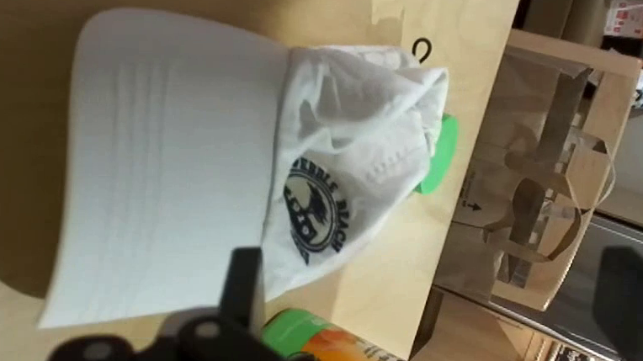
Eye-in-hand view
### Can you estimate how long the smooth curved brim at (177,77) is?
10.7 centimeters.

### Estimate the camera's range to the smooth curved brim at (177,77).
19.7 centimeters.

